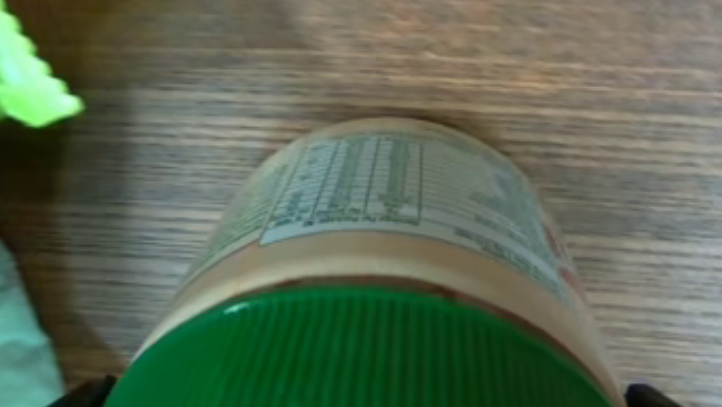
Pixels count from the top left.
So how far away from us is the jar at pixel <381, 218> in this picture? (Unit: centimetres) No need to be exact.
8 centimetres
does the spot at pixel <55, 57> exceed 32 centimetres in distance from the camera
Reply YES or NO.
NO
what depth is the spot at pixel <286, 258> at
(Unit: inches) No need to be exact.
3 inches
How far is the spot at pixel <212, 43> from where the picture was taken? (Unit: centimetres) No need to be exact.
13 centimetres
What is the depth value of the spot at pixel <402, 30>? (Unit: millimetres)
122 millimetres
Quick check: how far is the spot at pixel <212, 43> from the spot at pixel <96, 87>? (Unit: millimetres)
26 millimetres
